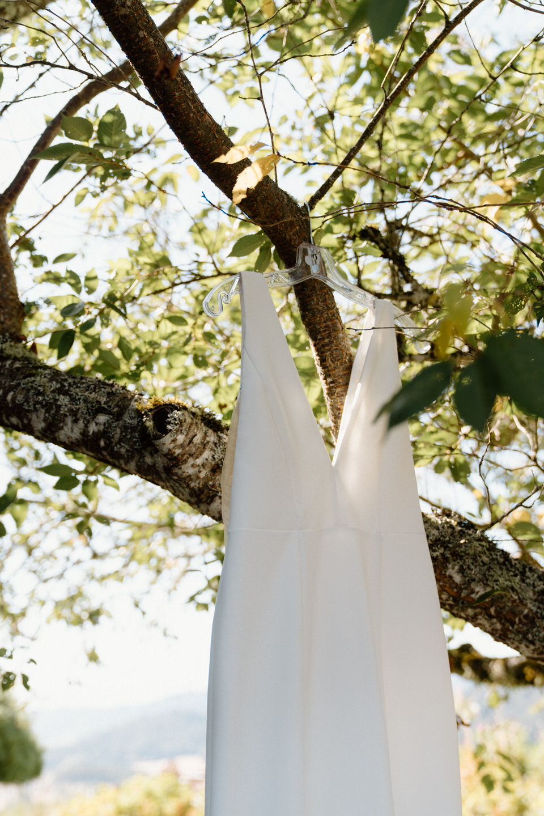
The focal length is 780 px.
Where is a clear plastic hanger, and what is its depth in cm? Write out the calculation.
Position in the image: (306, 271)
Edge pixels: (222, 281), (421, 330)
Size in the image = √((421 − 222)² + (330 − 281)²) = 205 px
Actual size ≈ 40.0 cm
Depth = focal length × actual size ÷ size in the image = 780 × 40.0 ÷ 205 = 152.2 cm
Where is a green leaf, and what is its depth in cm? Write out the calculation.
Position in the image: (417, 393)
Edge pixels: (374, 421), (452, 365)
Size in the image = √((452 − 374)² + (421 − 365)²) = 96 px
Actual size ≈ 9.3 cm
Depth = focal length × actual size ÷ size in the image = 780 × 9.3 ÷ 96 = 75.6 cm
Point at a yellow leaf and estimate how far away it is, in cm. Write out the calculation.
Position in the image: (237, 153)
Edge pixels: (212, 163), (263, 144)
Size in the image = √((263 − 212)² + (163 − 144)²) = 54 px
Actual size ≈ 8.7 cm
Depth = focal length × actual size ÷ size in the image = 780 × 8.7 ÷ 54 = 125.7 cm
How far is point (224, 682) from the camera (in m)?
1.192
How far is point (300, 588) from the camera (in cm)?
130.7
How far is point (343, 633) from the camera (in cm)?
130.5
